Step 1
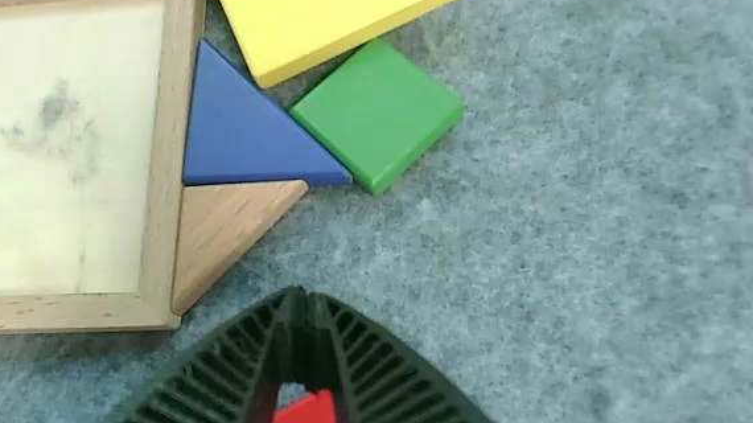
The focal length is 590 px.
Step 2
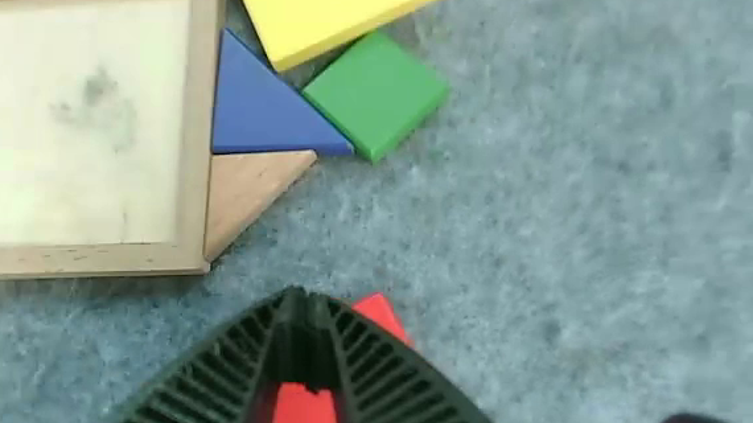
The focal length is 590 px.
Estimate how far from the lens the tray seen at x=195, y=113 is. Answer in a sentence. In this image, the depth of the tray seen at x=195, y=113 is roughly 20.1 cm.
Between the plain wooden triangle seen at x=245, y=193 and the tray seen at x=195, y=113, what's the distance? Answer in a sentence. distance from the plain wooden triangle seen at x=245, y=193 to the tray seen at x=195, y=113 is roughly 3.5 cm
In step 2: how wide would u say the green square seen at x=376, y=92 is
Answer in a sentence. A grasp on the green square seen at x=376, y=92 requires a jaw opening of about 3.5 cm.
